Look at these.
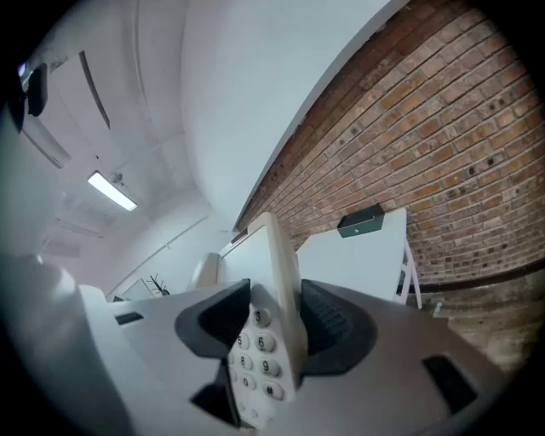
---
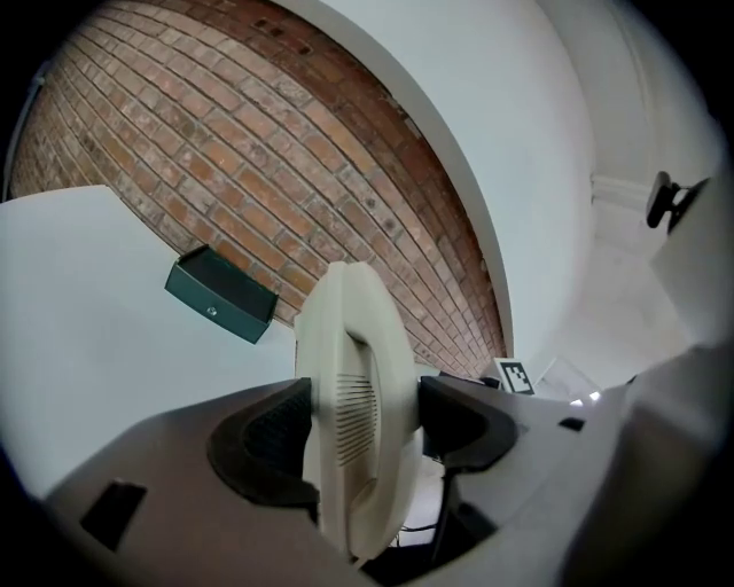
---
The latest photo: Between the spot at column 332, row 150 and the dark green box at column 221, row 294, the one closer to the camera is the dark green box at column 221, row 294.
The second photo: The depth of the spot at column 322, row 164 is 0.37 m.
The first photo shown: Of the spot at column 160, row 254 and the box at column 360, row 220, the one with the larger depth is the spot at column 160, row 254.
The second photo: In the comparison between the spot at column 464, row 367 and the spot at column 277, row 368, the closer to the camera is the spot at column 277, row 368.
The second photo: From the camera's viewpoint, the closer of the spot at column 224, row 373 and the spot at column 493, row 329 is the spot at column 224, row 373.
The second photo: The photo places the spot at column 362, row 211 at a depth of 0.45 m.
